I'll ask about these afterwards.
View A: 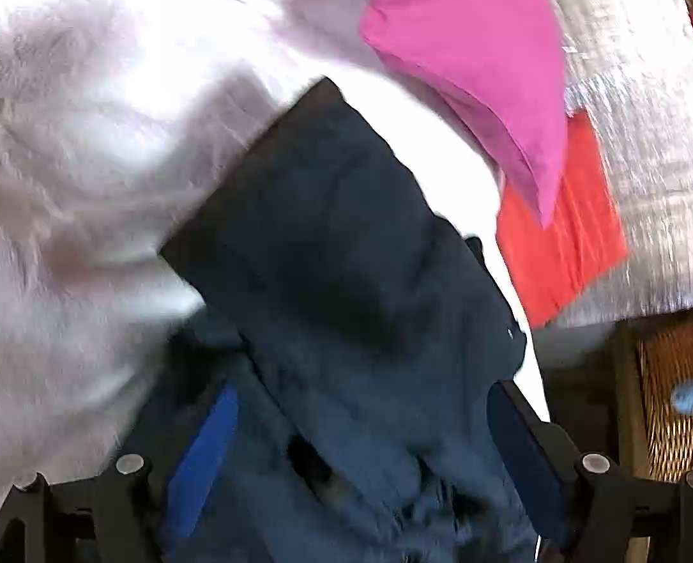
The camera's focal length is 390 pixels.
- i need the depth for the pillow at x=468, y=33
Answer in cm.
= 22.7
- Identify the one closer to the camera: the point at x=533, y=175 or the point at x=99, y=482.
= point at x=99, y=482
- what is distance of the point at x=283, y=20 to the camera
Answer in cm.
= 27.7
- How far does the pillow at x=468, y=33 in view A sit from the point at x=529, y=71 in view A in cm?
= 8.7
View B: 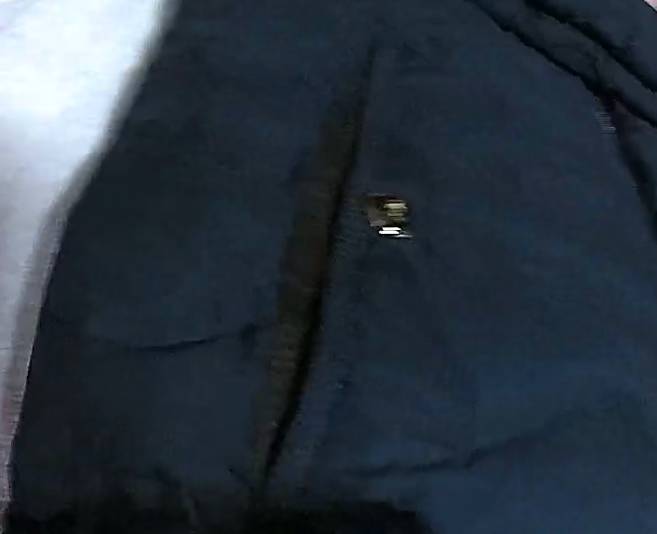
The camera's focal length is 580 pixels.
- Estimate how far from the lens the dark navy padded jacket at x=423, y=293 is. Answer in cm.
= 14.4
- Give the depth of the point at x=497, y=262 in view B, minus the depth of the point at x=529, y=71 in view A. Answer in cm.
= -11.7
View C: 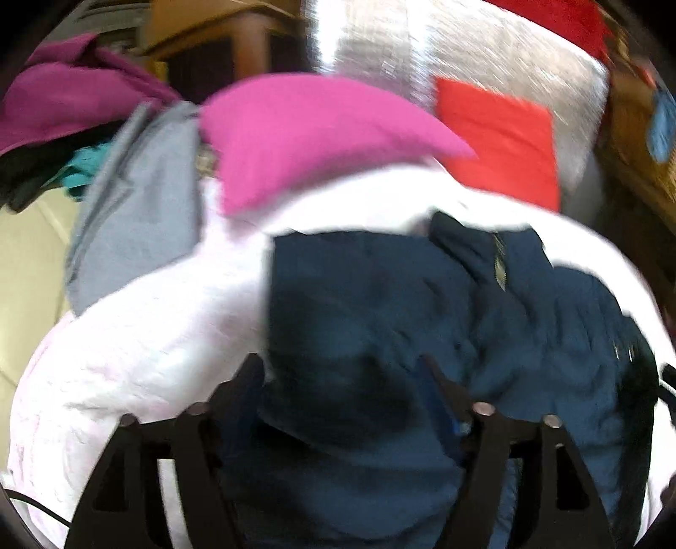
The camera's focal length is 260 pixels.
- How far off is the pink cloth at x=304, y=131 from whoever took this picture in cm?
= 25.5
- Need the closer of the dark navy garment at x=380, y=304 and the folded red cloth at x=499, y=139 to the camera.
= dark navy garment
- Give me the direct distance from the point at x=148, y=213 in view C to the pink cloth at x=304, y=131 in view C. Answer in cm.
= 25.8
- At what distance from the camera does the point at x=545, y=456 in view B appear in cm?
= 13.4
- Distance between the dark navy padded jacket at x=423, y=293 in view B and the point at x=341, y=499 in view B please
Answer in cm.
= 5.6
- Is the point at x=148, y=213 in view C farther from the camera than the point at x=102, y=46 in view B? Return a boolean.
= true
